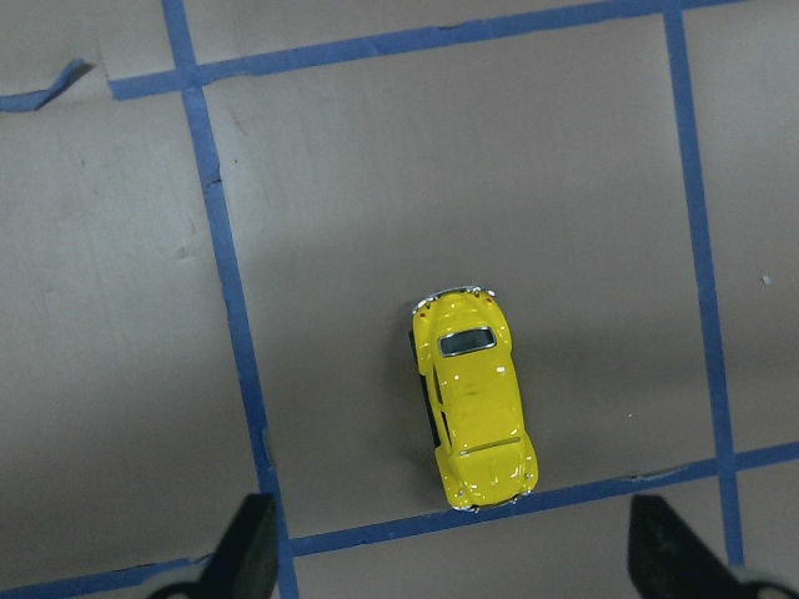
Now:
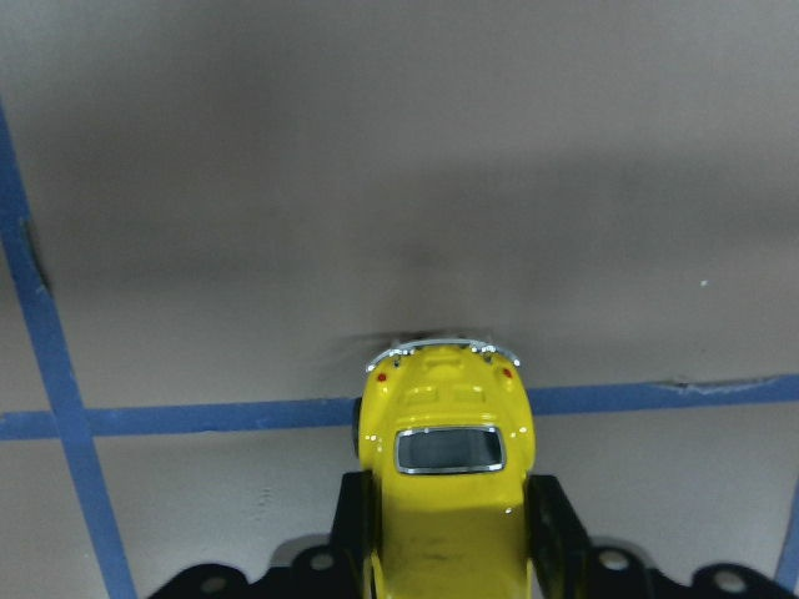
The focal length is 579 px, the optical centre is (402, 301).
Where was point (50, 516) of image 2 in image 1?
out of view
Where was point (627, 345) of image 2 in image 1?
[596, 456]
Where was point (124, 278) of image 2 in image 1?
[314, 456]
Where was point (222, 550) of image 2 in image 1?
out of view
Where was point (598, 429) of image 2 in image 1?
[592, 512]
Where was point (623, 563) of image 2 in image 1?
on the gripper
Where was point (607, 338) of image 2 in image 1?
[584, 454]
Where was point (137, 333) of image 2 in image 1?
[320, 487]
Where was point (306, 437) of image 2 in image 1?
[420, 540]
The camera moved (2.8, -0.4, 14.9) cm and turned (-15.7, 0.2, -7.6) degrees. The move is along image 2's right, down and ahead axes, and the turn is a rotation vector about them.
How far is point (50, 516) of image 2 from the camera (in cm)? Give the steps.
In image 1: out of view, so can't triangulate
Depth by eye ≈ 20.0 cm
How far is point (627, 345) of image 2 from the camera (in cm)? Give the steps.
In image 1: (596, 456)
Lens distortion: small
With the camera's turn undone = (596, 456) rotated by (15.7, -0.2, 7.6) degrees = (575, 317)
Shift in x = 575 - 627 = -52 px
Pixels from centre = 575 - 402 = 173 px
Depth = (focal length · move right - pixels from centre · move ahead) / shift = (579 · 2.8 - 173 · 14.9) / (-52) = (1621.2 - 2577.7) / (-52) = -956.5 / (-52) = 18.4 cm
